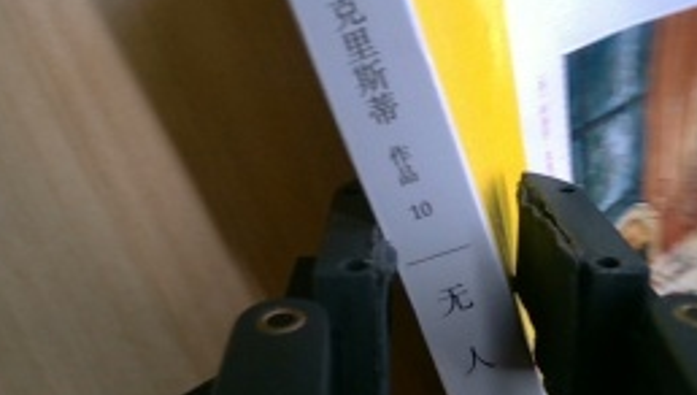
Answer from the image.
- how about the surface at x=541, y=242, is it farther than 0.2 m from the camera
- No
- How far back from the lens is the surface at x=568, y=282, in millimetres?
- 74 mm
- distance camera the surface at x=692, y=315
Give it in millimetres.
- 66 mm
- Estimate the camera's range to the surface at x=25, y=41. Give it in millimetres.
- 109 mm
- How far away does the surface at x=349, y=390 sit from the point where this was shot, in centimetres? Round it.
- 8 cm
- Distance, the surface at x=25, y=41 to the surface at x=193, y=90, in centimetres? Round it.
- 3 cm
